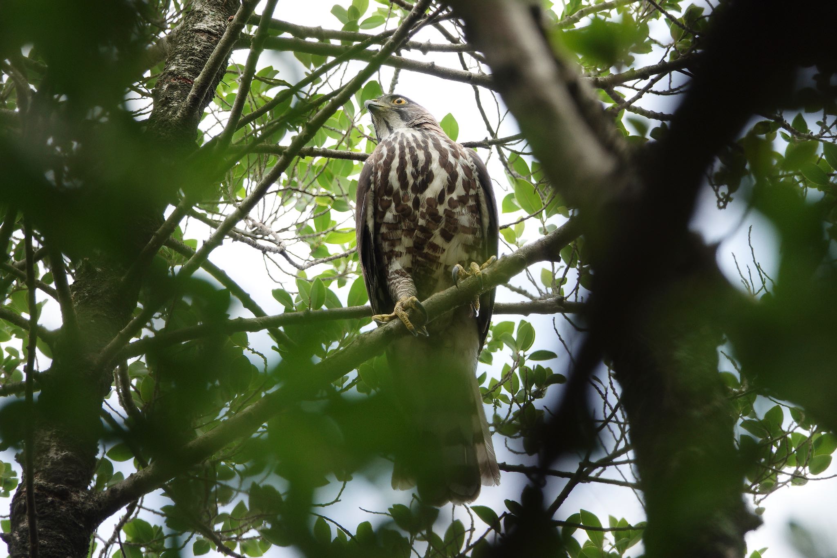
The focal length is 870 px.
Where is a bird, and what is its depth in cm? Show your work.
Location: (415, 264)
Opposite edges: (405, 97), (452, 502)
Apparent size = √((452 - 405)² + (502 - 97)²) = 408 px
Actual size ≈ 42.0 cm
Distance = focal length · actual size / apparent size = 870 · 42.0 / 408 = 89.6 cm
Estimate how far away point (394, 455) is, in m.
0.35
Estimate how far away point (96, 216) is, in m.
0.36
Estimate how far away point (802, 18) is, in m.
0.32
